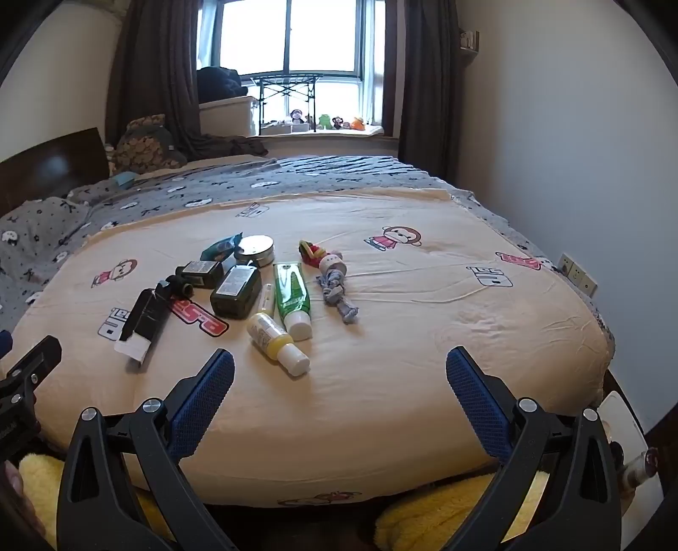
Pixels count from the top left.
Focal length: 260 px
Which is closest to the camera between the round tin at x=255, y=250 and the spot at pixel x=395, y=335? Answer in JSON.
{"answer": "spot at pixel x=395, y=335"}
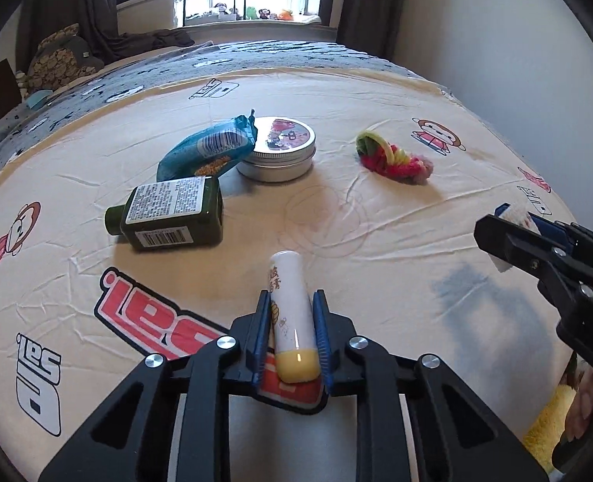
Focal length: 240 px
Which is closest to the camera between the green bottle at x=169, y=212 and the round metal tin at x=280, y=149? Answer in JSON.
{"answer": "green bottle"}
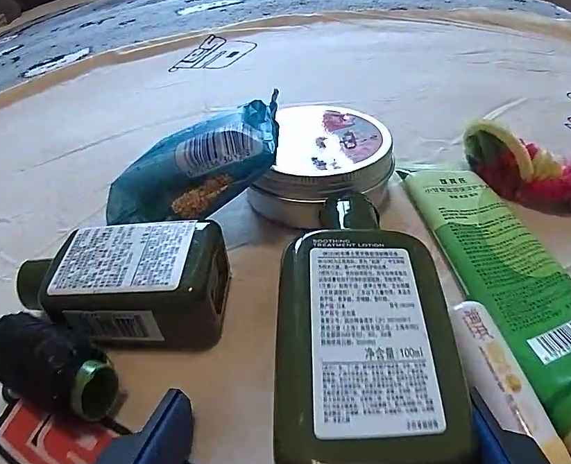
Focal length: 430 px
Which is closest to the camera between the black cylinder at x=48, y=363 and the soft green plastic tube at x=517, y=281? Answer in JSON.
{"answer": "black cylinder"}
